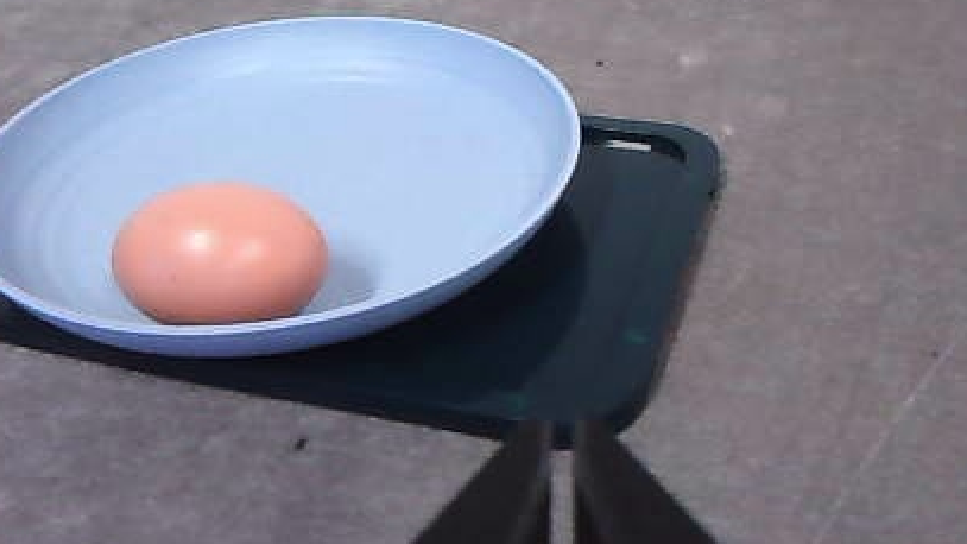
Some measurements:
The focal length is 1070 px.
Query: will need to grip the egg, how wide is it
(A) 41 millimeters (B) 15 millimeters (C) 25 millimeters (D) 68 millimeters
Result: A
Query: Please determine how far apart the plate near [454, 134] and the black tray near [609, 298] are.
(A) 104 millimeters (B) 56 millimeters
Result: A
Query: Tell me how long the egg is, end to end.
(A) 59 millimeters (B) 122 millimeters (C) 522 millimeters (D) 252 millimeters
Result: A
